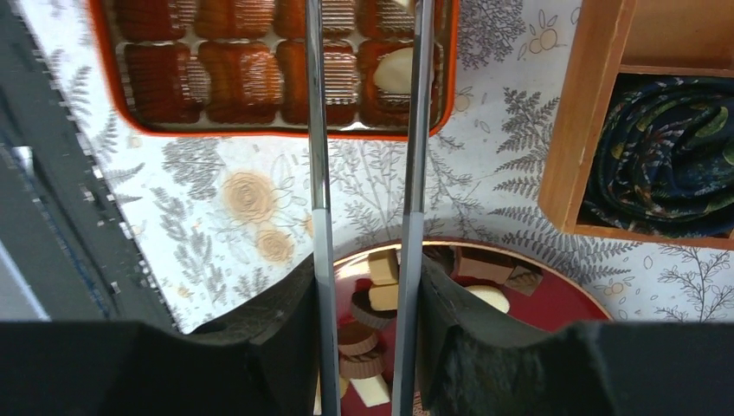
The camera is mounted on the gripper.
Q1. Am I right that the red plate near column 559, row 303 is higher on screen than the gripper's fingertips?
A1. No.

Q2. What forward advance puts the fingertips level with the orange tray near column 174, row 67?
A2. 5 in.

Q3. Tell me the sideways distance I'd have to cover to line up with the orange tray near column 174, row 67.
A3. 5 in left.

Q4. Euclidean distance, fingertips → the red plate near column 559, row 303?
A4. 8 in.

